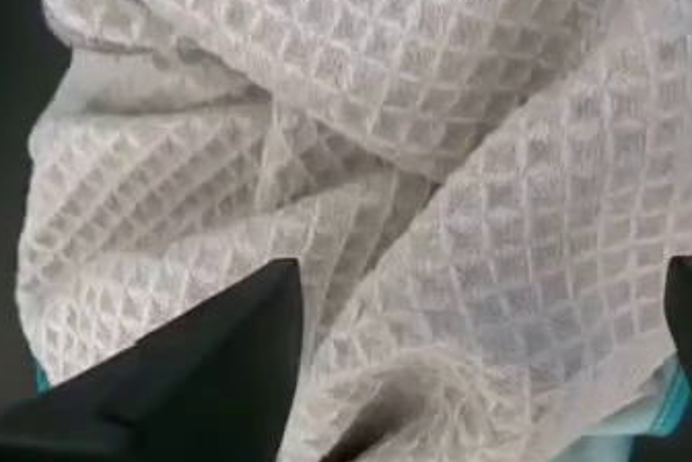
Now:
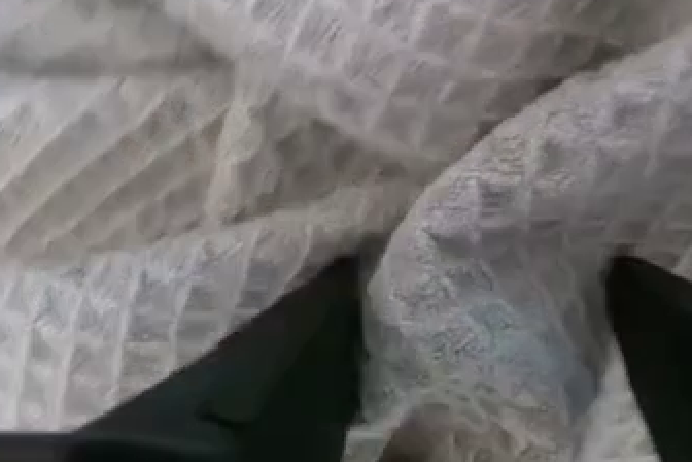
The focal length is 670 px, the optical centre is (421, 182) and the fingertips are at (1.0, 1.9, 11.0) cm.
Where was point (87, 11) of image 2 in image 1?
[163, 67]
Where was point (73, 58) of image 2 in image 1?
[153, 102]
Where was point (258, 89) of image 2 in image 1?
[288, 115]
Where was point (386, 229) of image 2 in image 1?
[385, 210]
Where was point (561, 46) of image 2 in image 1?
[505, 68]
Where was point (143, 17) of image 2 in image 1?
[204, 68]
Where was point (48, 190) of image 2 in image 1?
[136, 200]
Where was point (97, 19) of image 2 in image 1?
[170, 72]
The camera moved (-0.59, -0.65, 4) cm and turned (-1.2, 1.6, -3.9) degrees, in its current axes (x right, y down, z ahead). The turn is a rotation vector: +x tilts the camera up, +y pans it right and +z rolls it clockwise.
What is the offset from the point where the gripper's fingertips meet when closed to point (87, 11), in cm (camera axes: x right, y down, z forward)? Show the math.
Match in image 1: (163, 67)
Lens distortion: small
With the camera's turn undone = (163, 67) rotated by (1.2, -1.6, 3.9) degrees = (149, 33)
Shift in x = 149 - 87 = 62 px
Pixels from centre = 149 - 421 = -272 px
Depth = (focal length * move right - pixels from centre * move ahead) / shift = (670 * (-0.59) - (-272) * 4) / 62 = (-395.3 - (-1088)) / 62 = 692.7 / 62 = 11.2 cm
Right of the camera = (x - centre x) * depth / focal length = (87 - 421) * 11.2 / 670 = -5.6 cm
Down from the camera = (y - centre y) * depth / focal length = (11 - 182) * 11.2 / 670 = -2.9 cm
From the fingertips = (right, down, depth) - fingertips = (-5.6, -2.9, 11.2) - (1.0, 1.9, 11.0) = (-6.6, -4.8, 0.2) cm
Between the fingers? no
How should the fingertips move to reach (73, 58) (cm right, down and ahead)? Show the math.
Match in image 1: (153, 102)
Lens distortion: small
With the camera's turn undone = (153, 102) rotated by (1.2, -1.6, 3.9) degrees = (137, 68)
Shift in x = 137 - 73 = 64 px
Pixels from centre = 137 - 421 = -284 px
Depth = (focal length * move right - pixels from centre * move ahead) / shift = (670 * (-0.59) - (-284) * 4) / 64 = (-395.3 - (-1136)) / 64 = 740.7 / 64 = 11.6 cm
Right of the camera = (x - centre x) * depth / focal length = (73 - 421) * 11.6 / 670 = -6.0 cm
Down from the camera = (y - centre y) * depth / focal length = (58 - 182) * 11.6 / 670 = -2.1 cm
From the fingertips = (right, down, depth) - fingertips = (-6.0, -2.1, 11.6) - (1.0, 1.9, 11.0) = (-7.0, -4.0, 0.6) cm
Between the fingers? no
